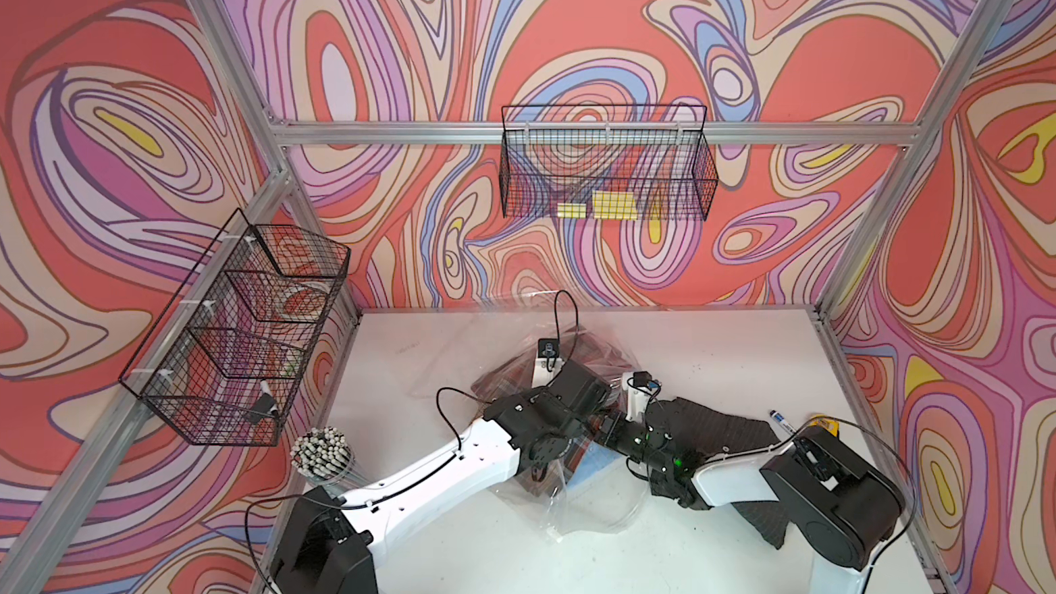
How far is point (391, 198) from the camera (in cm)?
104.2
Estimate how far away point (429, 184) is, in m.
1.016
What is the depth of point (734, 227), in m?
1.106
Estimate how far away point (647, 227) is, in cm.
110.8
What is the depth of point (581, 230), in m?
1.109
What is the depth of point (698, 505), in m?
0.725
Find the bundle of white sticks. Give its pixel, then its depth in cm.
(318, 451), 77.3 cm
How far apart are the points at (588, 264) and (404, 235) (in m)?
0.423
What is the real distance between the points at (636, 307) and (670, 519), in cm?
56.6
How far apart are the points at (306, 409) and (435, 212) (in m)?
0.506
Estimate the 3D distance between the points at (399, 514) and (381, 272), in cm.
86.2
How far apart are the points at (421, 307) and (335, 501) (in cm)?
87.6
